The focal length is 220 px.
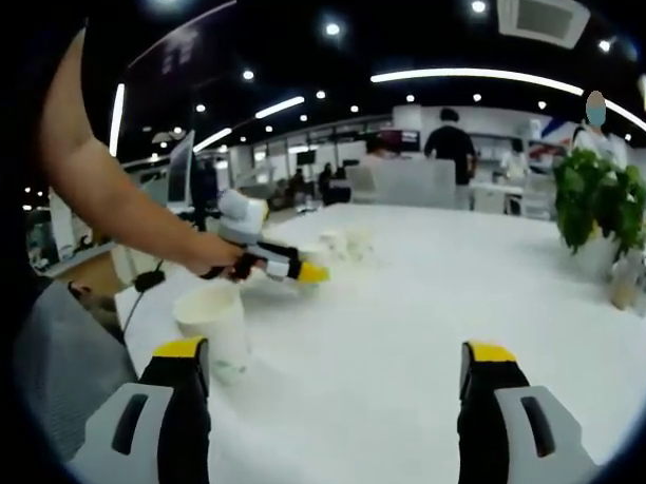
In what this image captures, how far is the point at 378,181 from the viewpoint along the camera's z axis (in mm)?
1164

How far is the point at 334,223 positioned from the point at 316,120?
16.668 feet

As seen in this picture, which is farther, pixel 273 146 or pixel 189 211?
pixel 273 146

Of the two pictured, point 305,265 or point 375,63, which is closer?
point 305,265

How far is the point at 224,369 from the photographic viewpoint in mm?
186

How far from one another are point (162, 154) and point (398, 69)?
19.895ft

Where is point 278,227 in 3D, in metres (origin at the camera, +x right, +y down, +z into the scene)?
(-0.183, -0.060, 0.901)

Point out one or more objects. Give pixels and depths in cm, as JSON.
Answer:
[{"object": "single cup", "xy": [215, 331], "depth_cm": 16.8}]

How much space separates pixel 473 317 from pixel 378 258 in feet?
0.891

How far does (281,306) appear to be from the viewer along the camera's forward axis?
355 millimetres

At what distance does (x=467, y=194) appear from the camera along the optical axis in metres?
2.147

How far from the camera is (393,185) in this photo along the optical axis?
112.7 centimetres

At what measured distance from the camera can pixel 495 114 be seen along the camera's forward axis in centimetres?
311.9

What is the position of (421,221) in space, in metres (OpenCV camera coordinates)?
(0.375, -0.078, 0.795)

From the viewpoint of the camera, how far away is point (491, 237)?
1.818 ft

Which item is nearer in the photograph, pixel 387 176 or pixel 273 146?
pixel 387 176

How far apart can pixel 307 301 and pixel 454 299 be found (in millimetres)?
244

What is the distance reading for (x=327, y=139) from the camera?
5142mm
